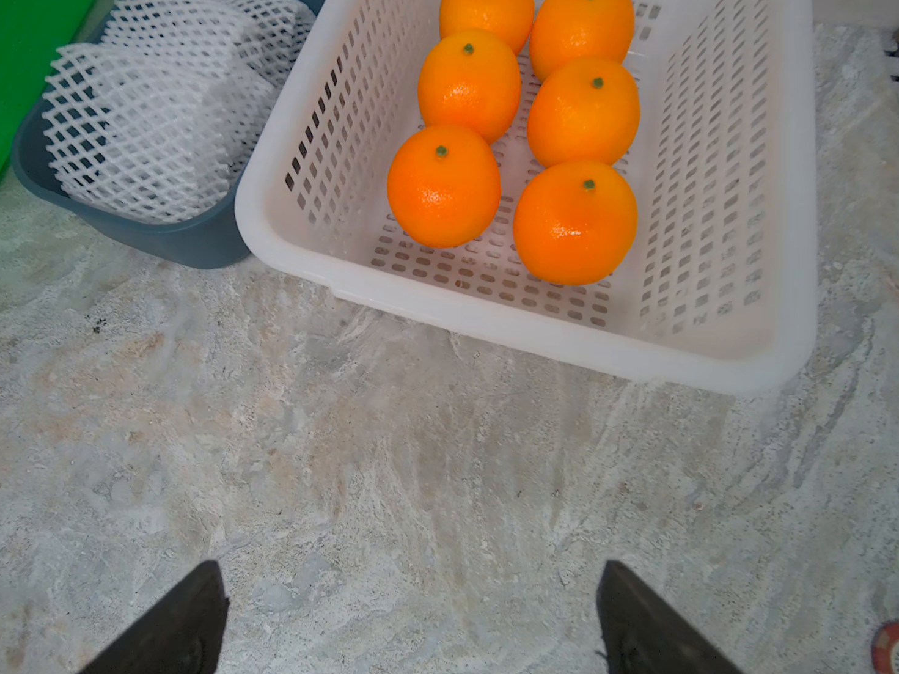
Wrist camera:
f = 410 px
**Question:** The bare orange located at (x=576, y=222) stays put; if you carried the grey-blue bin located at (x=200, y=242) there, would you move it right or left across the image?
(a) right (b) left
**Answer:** (a)

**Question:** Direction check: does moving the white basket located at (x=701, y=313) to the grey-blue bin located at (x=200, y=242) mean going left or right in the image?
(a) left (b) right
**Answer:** (a)

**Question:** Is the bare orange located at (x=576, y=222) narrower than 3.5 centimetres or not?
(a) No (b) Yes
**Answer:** (a)

